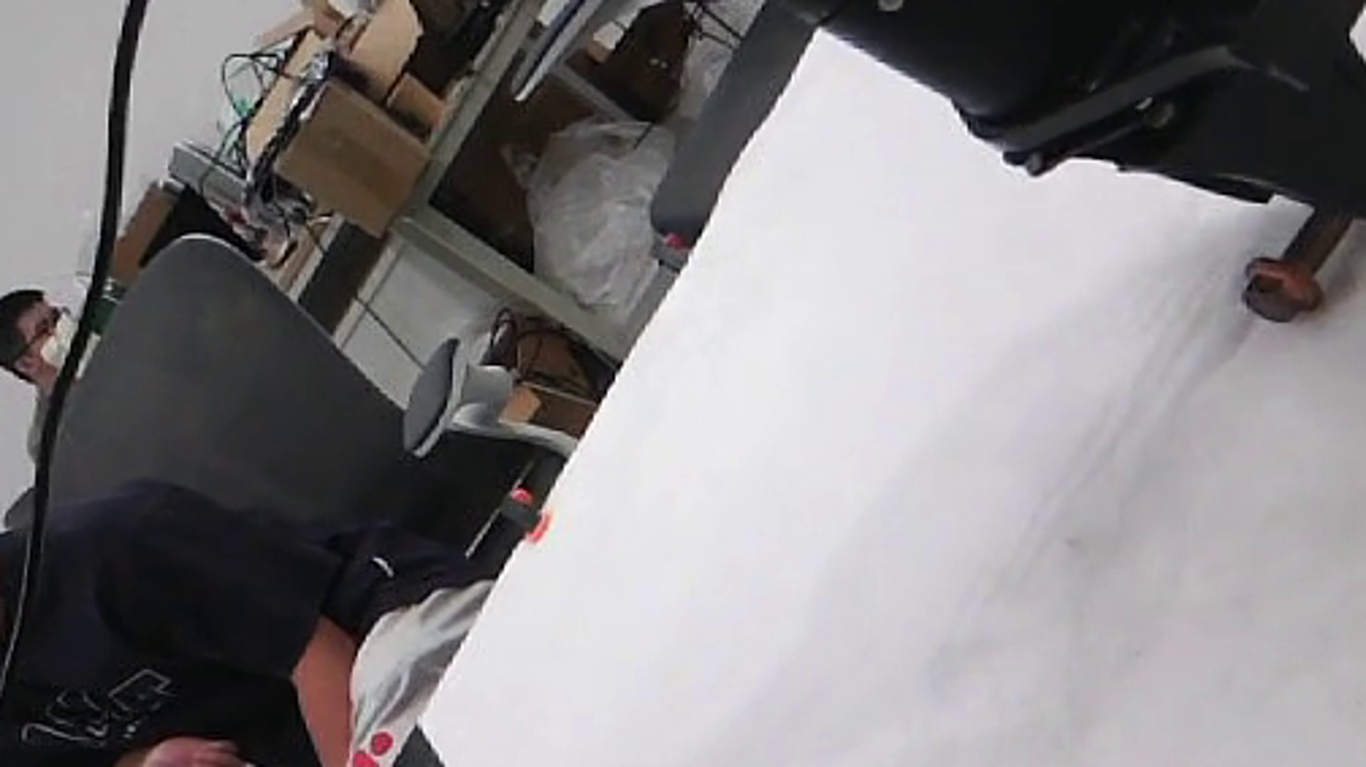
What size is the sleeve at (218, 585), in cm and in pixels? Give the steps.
Real span: about 22.8 cm
Edges: (100, 549), (318, 616)
Apparent span = sqrt((318 - 100)^2 + (616 - 549)^2) = 228 px
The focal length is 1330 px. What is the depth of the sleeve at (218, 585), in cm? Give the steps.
Depth = focal length * real span / apparent span = 1330 * 22.8 / 228 = 133.0 cm
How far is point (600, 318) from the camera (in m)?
2.445
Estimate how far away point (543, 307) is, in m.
2.433
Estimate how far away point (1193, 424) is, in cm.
34.9
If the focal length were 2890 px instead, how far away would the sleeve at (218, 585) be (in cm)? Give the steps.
Depth = focal length * real span / apparent span = 2890 * 22.8 / 228 = 289.0 cm
